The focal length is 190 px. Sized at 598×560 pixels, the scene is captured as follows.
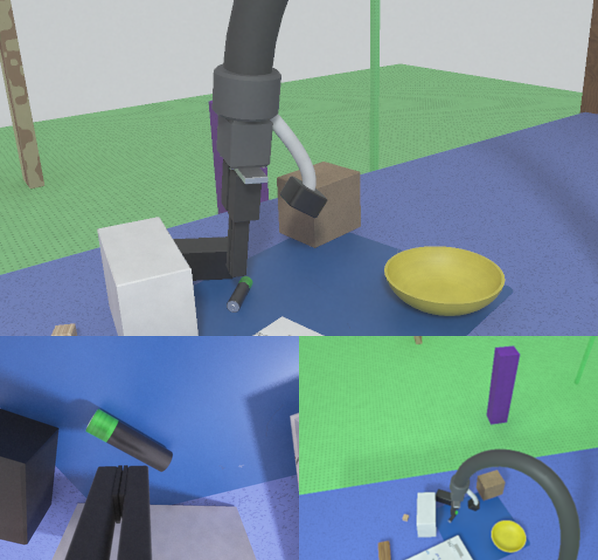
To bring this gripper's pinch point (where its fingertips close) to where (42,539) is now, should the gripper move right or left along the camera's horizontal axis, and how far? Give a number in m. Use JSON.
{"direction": "left", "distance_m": 0.100}

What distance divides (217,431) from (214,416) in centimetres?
1.0

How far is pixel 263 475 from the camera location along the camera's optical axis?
0.127 m

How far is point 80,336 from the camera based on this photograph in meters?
0.086

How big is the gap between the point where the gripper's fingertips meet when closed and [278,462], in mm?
99

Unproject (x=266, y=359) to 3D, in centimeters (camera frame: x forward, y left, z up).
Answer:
(8.7, -5.4, 4.1)

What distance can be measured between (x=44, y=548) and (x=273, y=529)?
0.753ft

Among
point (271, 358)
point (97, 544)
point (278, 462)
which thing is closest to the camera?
point (97, 544)

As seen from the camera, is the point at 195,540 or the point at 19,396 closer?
the point at 19,396

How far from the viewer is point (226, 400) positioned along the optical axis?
99 mm

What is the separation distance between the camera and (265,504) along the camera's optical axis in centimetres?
14.4

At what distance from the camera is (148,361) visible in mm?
91

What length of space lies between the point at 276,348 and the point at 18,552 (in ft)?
0.974

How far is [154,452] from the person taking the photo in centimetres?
10.6

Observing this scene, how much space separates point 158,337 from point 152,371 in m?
0.015

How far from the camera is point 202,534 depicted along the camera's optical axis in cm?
12.9

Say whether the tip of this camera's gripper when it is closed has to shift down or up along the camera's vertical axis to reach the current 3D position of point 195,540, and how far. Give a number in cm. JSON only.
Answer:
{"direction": "down", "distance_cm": 4.7}

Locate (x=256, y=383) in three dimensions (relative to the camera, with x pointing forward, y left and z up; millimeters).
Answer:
(93, -53, 32)

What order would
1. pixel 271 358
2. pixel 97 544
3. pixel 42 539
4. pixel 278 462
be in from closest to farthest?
1. pixel 97 544
2. pixel 271 358
3. pixel 278 462
4. pixel 42 539

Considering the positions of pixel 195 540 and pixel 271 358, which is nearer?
pixel 271 358

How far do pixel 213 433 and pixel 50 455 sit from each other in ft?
0.326

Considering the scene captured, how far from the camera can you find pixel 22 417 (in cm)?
11.0

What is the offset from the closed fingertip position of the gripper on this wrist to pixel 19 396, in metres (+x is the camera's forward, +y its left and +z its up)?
(0.017, 0.061, 0.043)

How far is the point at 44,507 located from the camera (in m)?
0.141

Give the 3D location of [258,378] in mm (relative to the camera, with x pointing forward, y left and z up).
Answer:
(92, -53, 34)

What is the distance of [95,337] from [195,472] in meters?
0.098
